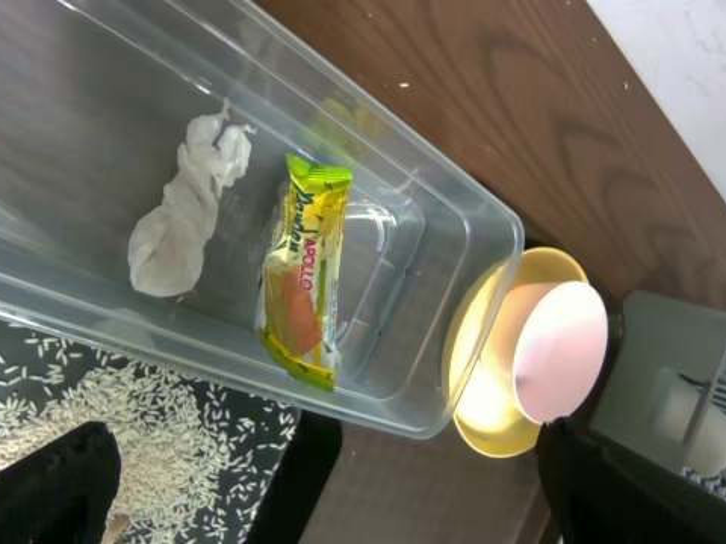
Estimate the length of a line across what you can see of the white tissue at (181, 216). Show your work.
Physical span ≈ 10.2 cm
Opposite edges: (148, 294), (226, 114)
Span in the image = sqrt((226 - 148)^2 + (294 - 114)^2) = 196 px
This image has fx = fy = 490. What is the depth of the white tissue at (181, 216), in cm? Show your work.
Depth = focal length * physical span / span in the image = 490 * 10.2 / 196 = 25.5 cm
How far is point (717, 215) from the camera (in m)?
0.596
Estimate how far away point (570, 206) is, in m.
0.451
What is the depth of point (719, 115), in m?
0.548
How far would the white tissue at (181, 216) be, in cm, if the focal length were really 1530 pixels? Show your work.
Depth = focal length * physical span / span in the image = 1530 * 10.2 / 196 = 79.6 cm
